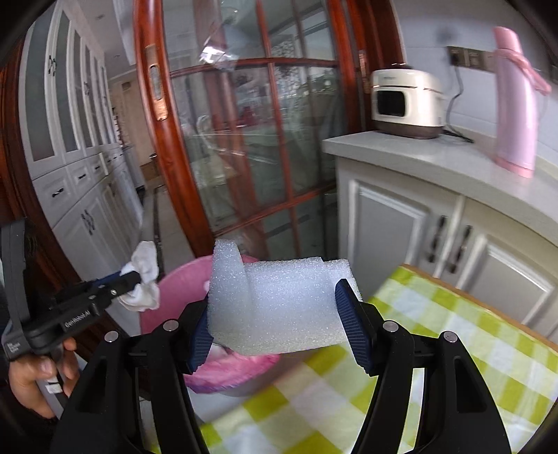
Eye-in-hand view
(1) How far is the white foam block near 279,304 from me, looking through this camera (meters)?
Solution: 0.11 m
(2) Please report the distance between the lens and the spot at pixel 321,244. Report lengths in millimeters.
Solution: 997 mm
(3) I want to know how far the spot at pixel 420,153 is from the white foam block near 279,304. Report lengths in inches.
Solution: 18 in
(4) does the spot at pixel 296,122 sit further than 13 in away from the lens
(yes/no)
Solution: yes
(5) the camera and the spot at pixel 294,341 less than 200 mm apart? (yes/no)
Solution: yes
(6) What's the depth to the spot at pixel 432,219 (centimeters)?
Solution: 39 cm
